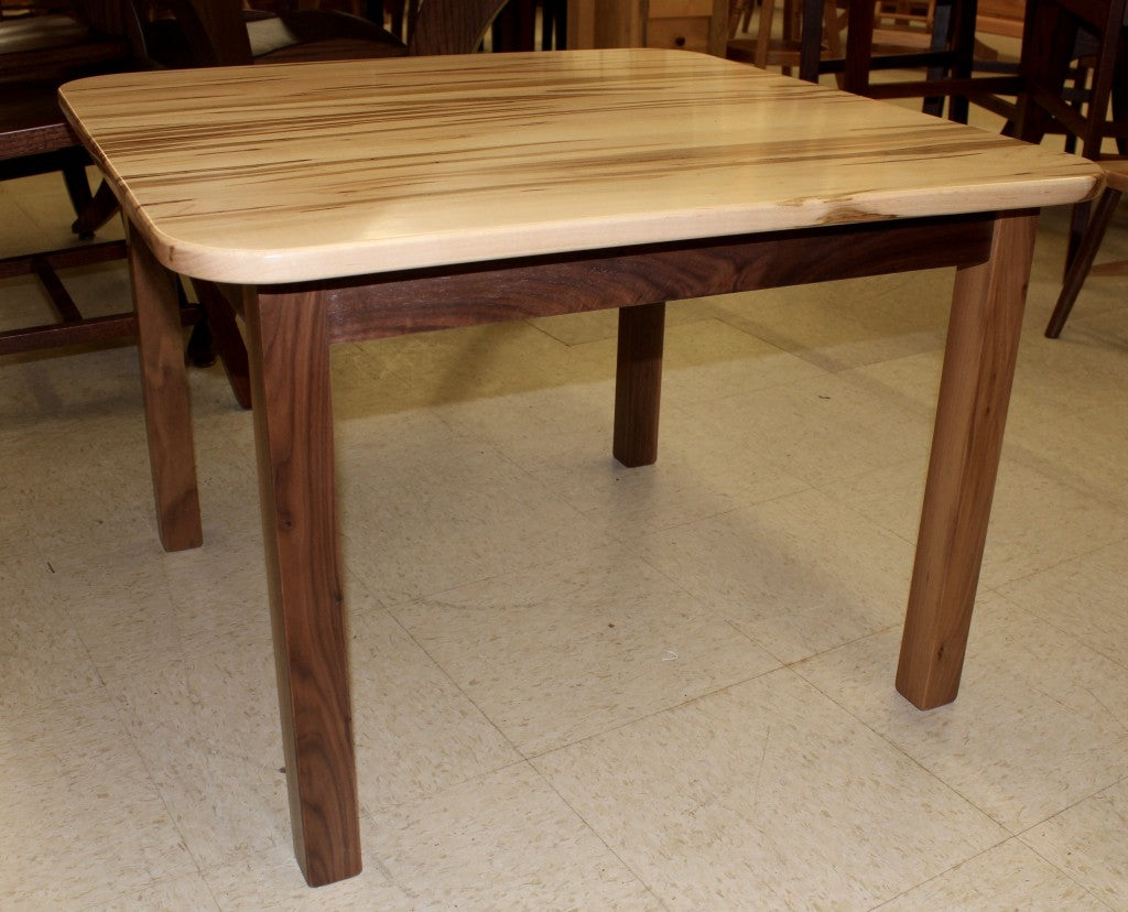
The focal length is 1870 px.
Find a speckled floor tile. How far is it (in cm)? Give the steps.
Position in the image: (767, 803)
Edge pixels: (537, 766), (1004, 833)
Size in the image = sqrt((1004 - 537)**2 + (833 - 766)**2) = 472 px
Physical size ~ 41.4 cm
Depth = focal length * physical size / size in the image = 1870 * 41.4 / 472 = 164.0 cm
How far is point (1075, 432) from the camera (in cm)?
239.3
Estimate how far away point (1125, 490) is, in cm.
221.9
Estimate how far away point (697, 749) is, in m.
1.706
